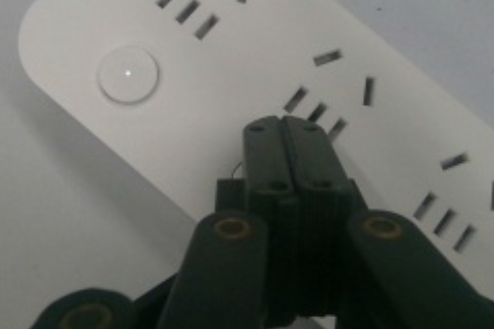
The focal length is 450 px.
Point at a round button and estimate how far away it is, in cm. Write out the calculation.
Position in the image: (129, 73)
Edges: (98, 76), (158, 76)
Size in the image = 158 - 98 = 60 px
True size ~ 1.4 cm
Depth = focal length * true size / size in the image = 450 * 1.4 / 60 = 10.5 cm
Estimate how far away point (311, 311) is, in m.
0.08
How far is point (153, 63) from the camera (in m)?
0.11
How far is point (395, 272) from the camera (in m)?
0.06
